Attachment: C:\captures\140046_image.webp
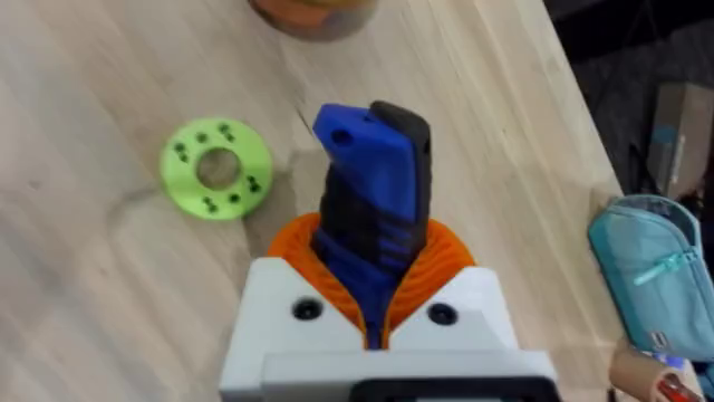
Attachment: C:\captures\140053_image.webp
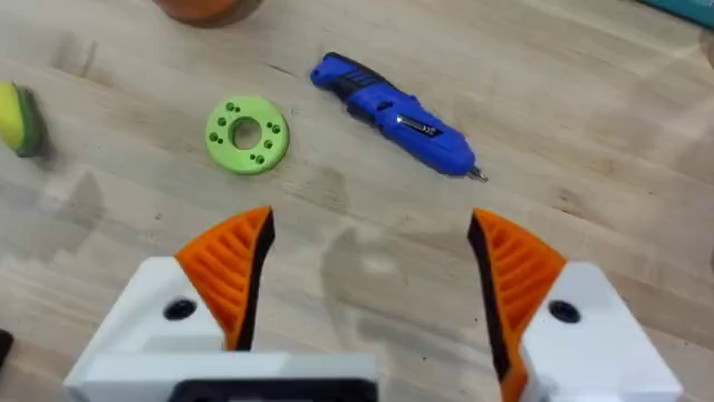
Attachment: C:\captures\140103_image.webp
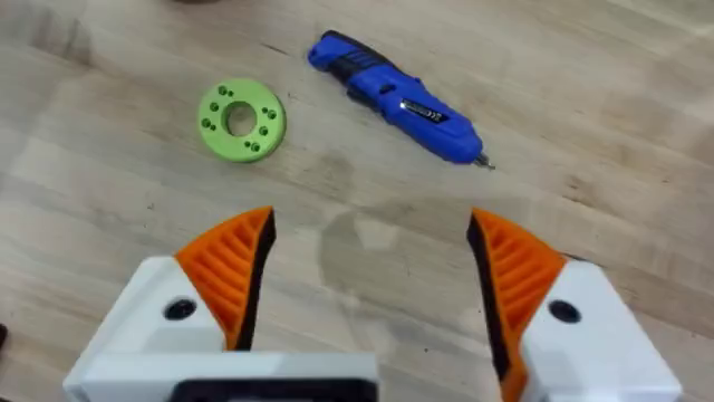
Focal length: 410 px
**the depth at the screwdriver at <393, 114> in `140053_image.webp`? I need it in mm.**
Roughly 432 mm

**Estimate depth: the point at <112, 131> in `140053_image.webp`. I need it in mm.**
Roughly 465 mm

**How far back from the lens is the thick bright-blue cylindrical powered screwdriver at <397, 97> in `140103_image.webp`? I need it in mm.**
Roughly 407 mm

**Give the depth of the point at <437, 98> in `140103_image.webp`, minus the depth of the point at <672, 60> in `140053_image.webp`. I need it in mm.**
-68 mm

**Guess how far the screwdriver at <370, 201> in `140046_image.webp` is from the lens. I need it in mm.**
Roughly 155 mm

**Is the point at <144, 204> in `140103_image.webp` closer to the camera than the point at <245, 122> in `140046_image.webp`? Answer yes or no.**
No

